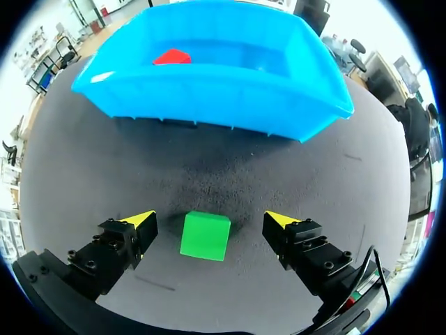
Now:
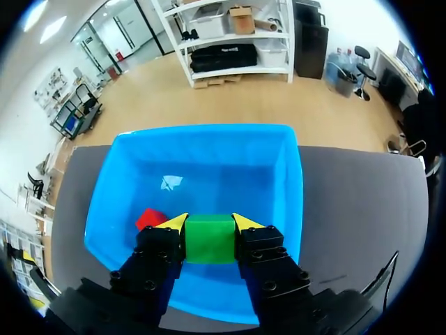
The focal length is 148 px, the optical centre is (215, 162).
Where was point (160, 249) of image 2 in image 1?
on the gripper
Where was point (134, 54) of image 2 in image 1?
[121, 9]
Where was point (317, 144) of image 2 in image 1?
hidden
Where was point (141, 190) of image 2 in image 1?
[147, 61]
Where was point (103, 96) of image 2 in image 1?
[82, 50]
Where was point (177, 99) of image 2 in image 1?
hidden
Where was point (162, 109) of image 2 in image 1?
hidden
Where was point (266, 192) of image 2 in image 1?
[277, 65]
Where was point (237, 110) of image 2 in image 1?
hidden
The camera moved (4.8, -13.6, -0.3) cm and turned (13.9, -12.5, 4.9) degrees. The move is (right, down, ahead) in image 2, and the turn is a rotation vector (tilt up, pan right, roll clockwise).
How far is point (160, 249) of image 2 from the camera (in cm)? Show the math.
Same point in image 1: it moves with the camera, so can't triangulate
Depth by eye ≈ 6.5 cm
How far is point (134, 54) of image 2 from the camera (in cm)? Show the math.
Same point in image 1: (121, 9)
Lens distortion: too large to triangulate
Depth by eye ≈ 241.5 cm
